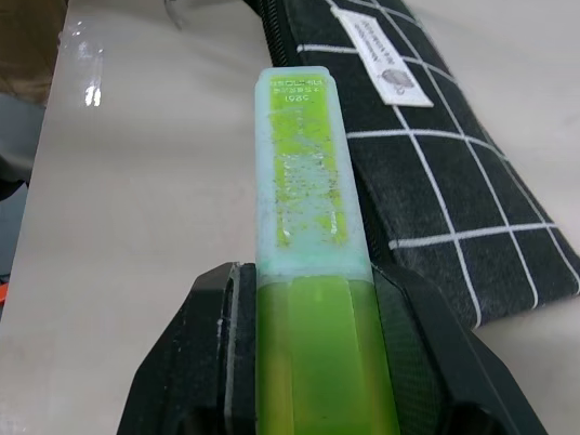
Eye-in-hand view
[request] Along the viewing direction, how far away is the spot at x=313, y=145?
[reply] The spot at x=313, y=145 sits about 11 cm away.
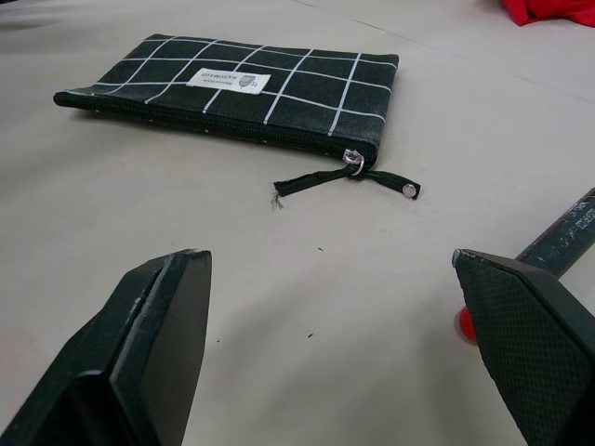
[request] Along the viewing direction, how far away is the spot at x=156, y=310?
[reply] The spot at x=156, y=310 sits about 6 cm away.
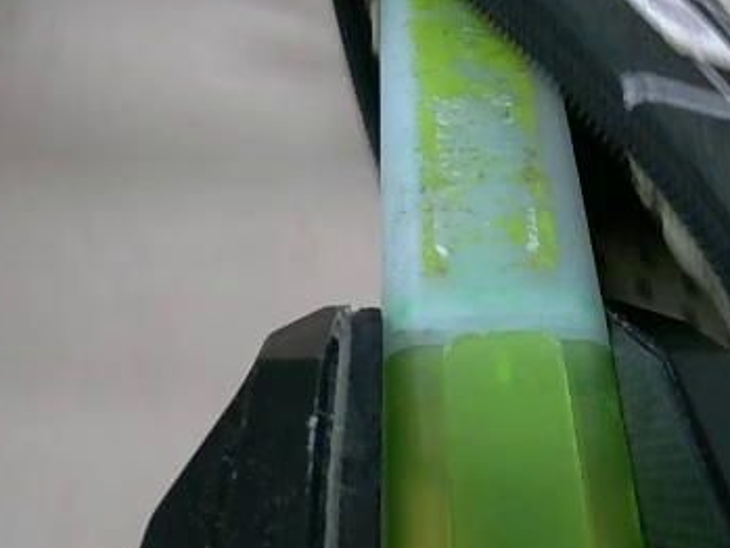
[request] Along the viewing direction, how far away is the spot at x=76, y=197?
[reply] The spot at x=76, y=197 sits about 21 cm away.
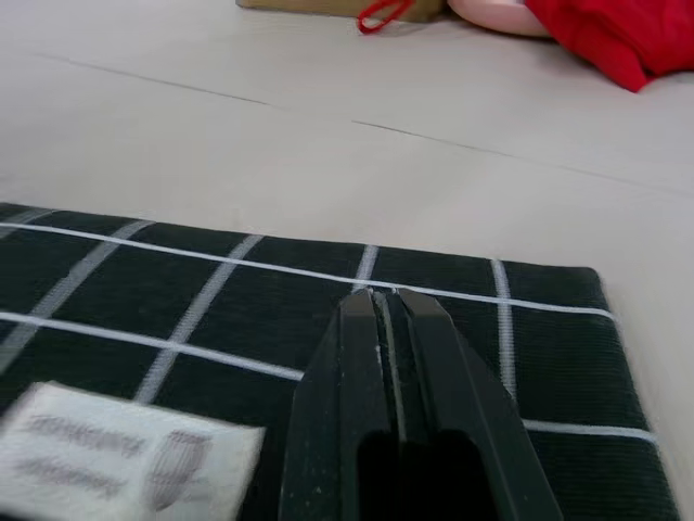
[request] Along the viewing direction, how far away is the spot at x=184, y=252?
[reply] The spot at x=184, y=252 sits about 13 cm away.
